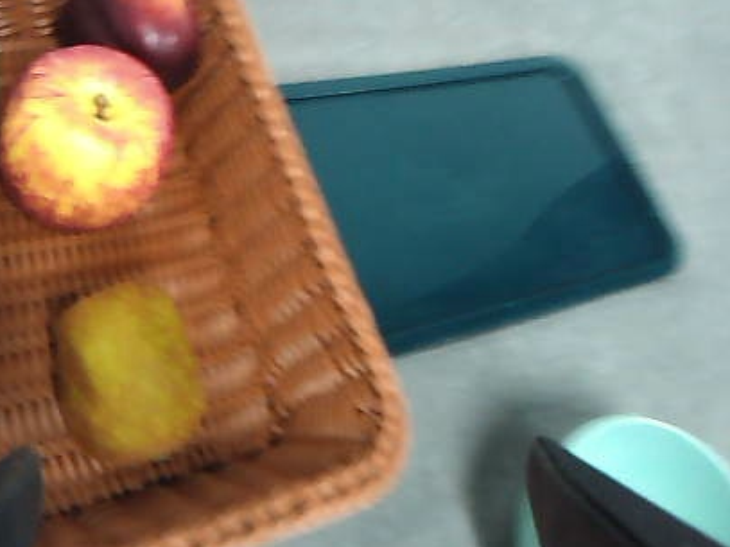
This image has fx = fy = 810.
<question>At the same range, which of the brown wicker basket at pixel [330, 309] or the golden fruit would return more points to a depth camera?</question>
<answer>The brown wicker basket.</answer>
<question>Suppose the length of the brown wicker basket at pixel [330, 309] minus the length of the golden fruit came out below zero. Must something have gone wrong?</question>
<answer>Yes.</answer>
